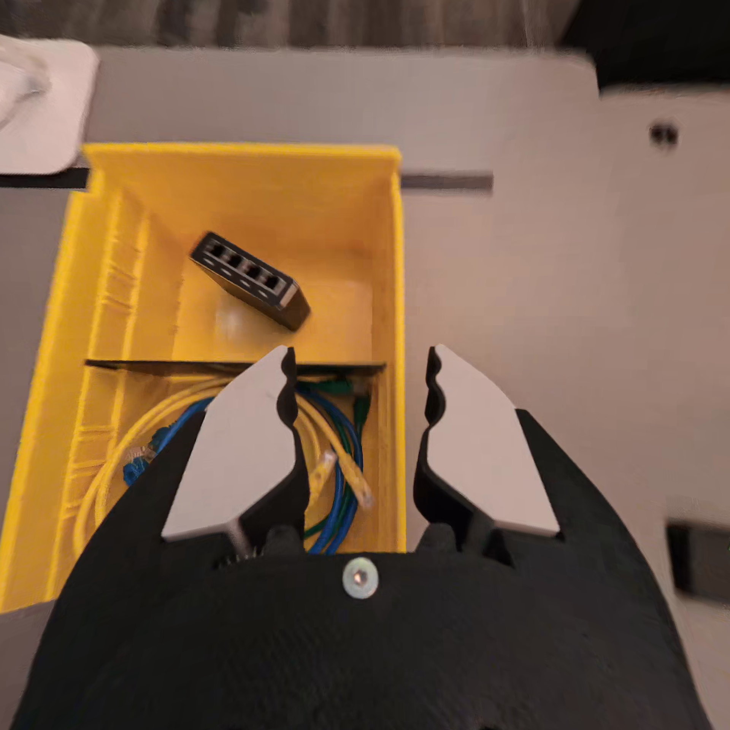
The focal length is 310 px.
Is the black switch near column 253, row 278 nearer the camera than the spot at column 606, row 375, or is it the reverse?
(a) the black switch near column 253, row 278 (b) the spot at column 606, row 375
(a)
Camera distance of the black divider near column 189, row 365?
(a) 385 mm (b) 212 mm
(b)
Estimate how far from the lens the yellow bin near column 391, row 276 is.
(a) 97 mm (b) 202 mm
(b)
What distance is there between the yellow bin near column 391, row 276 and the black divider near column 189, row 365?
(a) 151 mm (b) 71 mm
(a)
